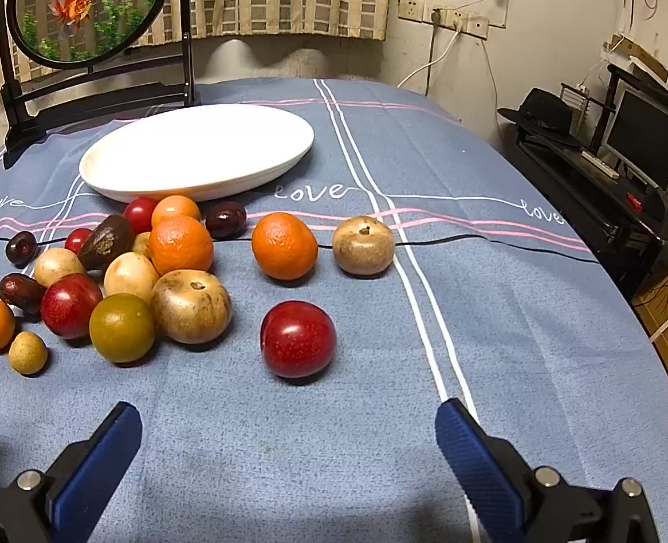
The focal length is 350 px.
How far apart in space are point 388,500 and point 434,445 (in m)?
0.04

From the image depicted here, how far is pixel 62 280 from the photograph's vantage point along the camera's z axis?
0.16 m

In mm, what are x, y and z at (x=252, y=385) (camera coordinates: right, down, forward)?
(-40, 56, 165)

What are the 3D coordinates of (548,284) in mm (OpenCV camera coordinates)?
(166, 6, 235)

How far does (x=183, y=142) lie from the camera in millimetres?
383

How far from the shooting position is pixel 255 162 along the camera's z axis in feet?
1.14

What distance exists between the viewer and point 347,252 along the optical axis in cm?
22.4

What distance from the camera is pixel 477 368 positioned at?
7.16 inches

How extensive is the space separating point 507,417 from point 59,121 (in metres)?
0.71

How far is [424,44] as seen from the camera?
1.00 metres

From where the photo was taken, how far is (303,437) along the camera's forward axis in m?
0.15

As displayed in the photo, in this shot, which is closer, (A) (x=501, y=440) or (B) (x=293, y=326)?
(A) (x=501, y=440)

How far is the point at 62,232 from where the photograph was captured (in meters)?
0.25

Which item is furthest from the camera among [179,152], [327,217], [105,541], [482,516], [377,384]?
[179,152]

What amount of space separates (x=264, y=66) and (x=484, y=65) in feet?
2.56

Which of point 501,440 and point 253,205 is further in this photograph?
point 253,205

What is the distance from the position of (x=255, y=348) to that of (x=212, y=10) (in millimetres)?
1102

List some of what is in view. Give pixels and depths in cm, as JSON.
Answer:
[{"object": "red plum", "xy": [298, 339], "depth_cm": 15.6}, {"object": "brown fruit", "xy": [363, 245], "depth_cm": 22.1}, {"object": "plate", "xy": [197, 150], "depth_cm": 36.9}]
